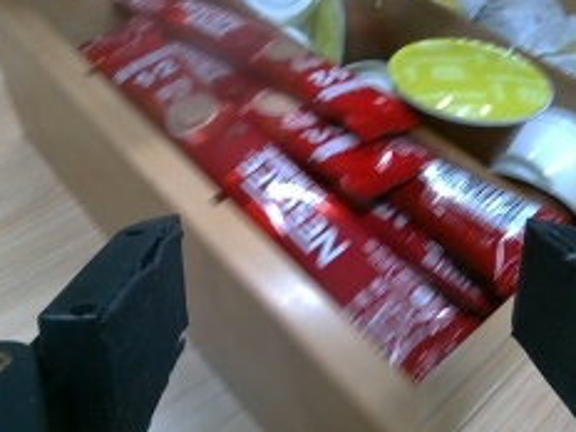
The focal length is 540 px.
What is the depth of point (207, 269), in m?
0.143
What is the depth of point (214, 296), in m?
0.150
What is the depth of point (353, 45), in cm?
24.3
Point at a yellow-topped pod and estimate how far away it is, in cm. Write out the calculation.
Position in the image: (470, 80)
Edges: (393, 84), (552, 84)
Size in the image = 552 - 393 = 159 px
Physical size ≈ 5.3 cm
Depth = focal length · physical size / size in the image = 540 · 5.3 / 159 = 18.0 cm
